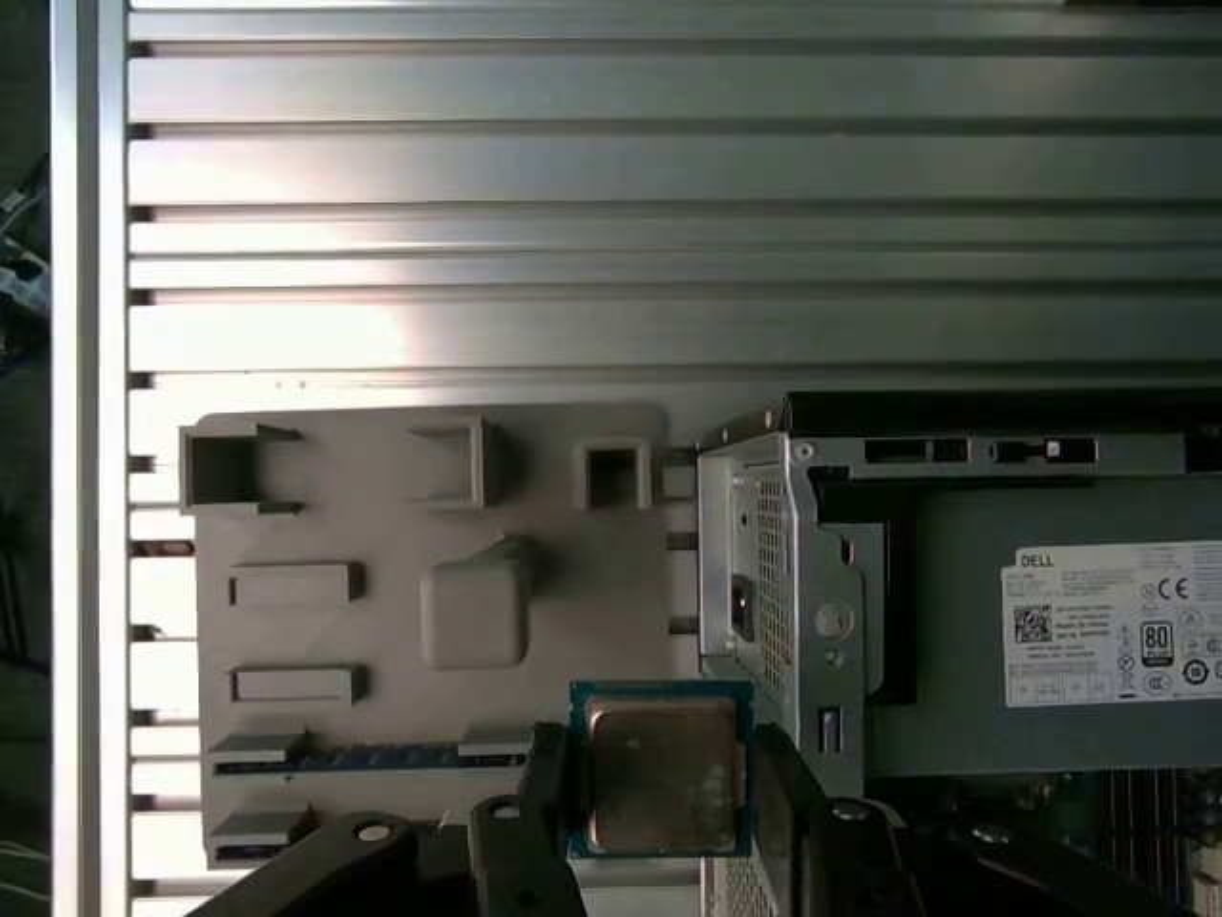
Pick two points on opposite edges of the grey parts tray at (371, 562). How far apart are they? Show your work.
True size ≈ 21.6 cm
Edge pixels: (202, 640), (667, 623)
Size in the image = √((667 − 202)² + (640 − 623)²) = 465 px
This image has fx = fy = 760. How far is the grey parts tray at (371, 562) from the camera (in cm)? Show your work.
Depth = focal length × true size ÷ size in the image = 760 × 21.6 ÷ 465 = 35.3 cm
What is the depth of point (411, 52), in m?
0.361
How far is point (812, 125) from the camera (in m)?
0.364
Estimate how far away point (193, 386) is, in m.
0.357
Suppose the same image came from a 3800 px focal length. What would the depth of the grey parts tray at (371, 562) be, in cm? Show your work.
Depth = focal length × true size ÷ size in the image = 3800 × 21.6 ÷ 465 = 176.5 cm
